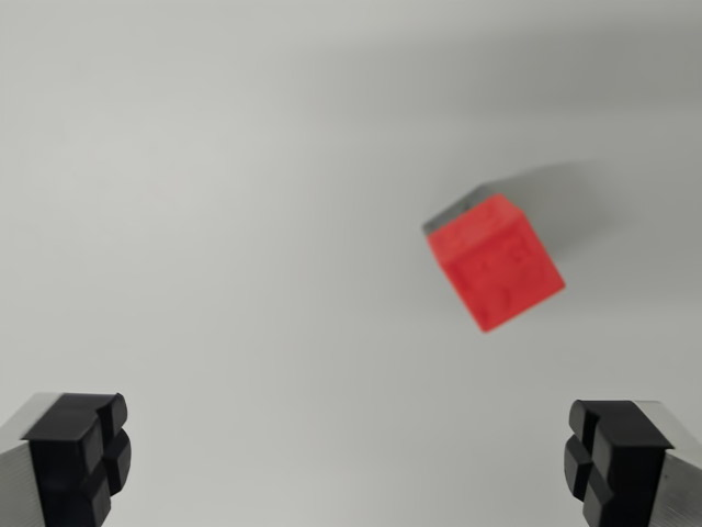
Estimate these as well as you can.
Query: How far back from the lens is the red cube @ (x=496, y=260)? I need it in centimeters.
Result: 32
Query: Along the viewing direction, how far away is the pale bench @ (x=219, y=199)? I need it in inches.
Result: 16
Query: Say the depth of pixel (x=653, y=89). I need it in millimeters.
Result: 386
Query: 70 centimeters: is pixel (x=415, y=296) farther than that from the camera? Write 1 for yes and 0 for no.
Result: 0
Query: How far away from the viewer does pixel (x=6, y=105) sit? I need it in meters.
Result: 0.39
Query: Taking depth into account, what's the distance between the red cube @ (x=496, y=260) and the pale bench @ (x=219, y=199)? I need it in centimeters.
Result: 21
